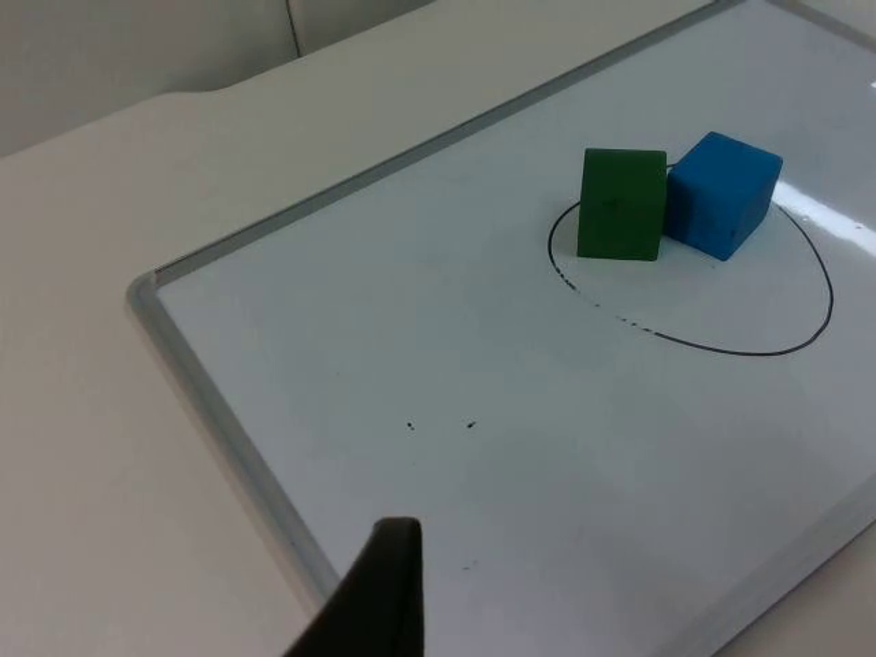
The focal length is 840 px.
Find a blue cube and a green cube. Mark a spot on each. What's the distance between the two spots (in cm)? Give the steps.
Blue cube: pixel (722, 184), depth ≈ 49.7 cm
Green cube: pixel (622, 211), depth ≈ 50.6 cm
Difference across the image ≈ 5.8 cm
Depth difference = 50.6 - 49.7 = 0.9 cm
Distance = √(difference across the image² + depth difference²) = √(5.8² + 0.9²) = 5.9 cm
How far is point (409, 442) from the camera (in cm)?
45.7
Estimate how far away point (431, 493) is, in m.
0.435
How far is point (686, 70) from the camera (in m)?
0.667
